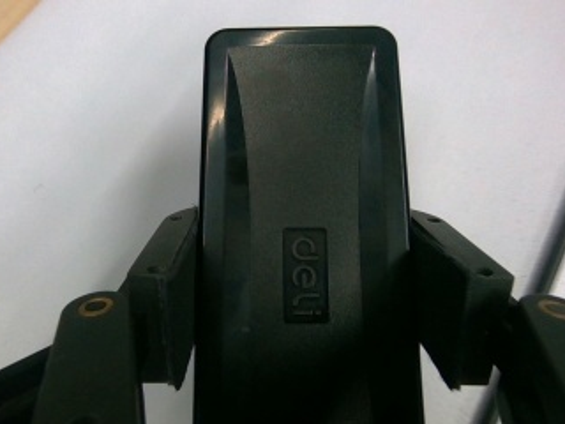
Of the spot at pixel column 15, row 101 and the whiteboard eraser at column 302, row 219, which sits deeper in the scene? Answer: spot at pixel column 15, row 101
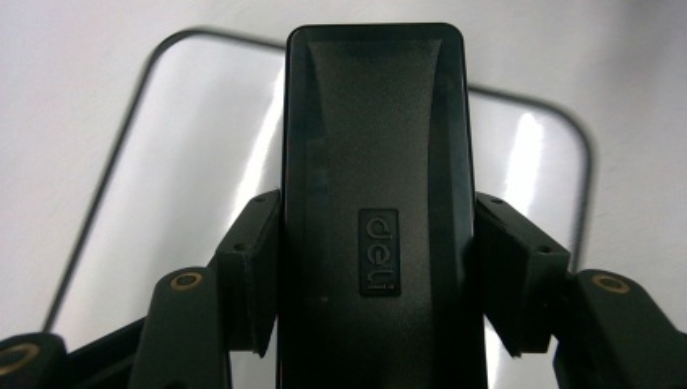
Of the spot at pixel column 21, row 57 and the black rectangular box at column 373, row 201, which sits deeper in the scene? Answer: spot at pixel column 21, row 57
